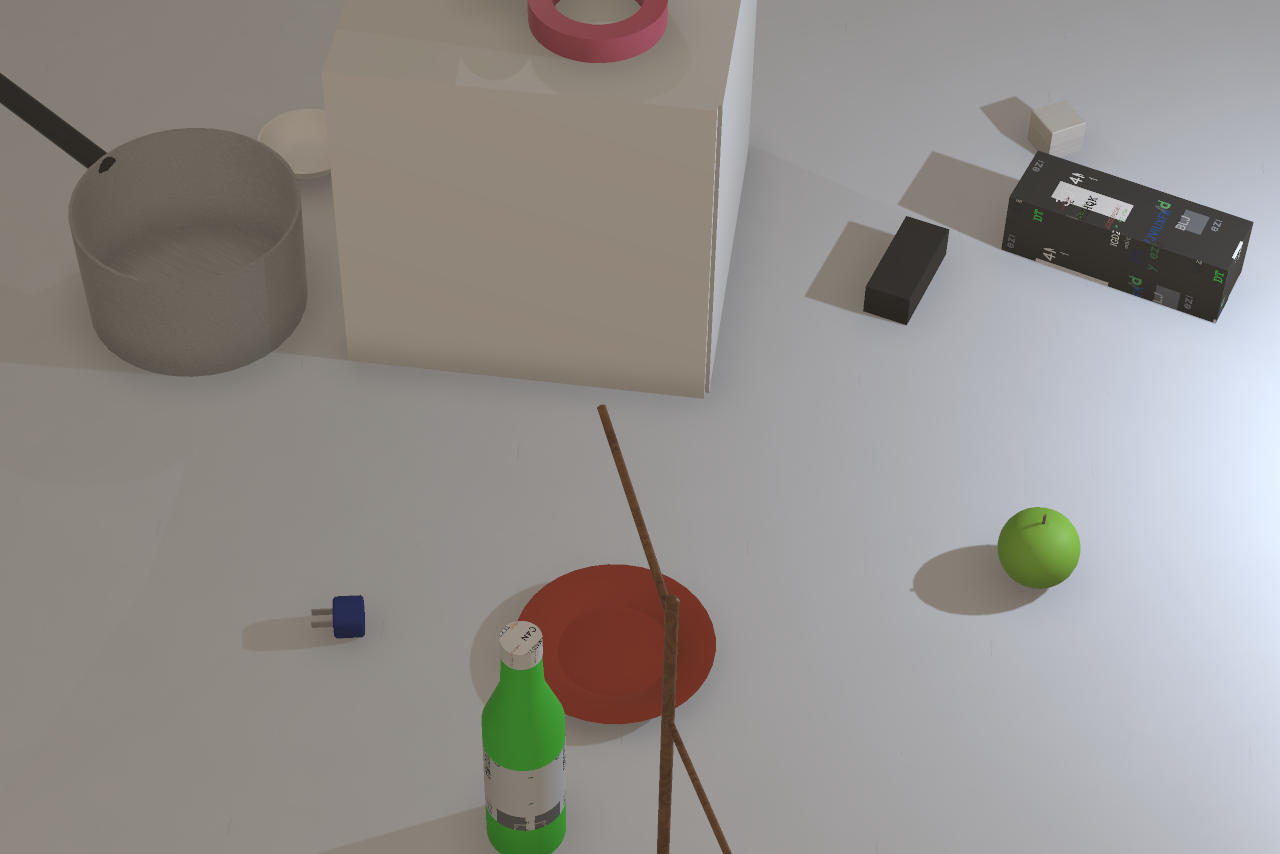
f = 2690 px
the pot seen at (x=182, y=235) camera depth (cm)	246
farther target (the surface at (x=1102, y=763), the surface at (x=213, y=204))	surface at (x=213, y=204)
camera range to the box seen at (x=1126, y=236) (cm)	239
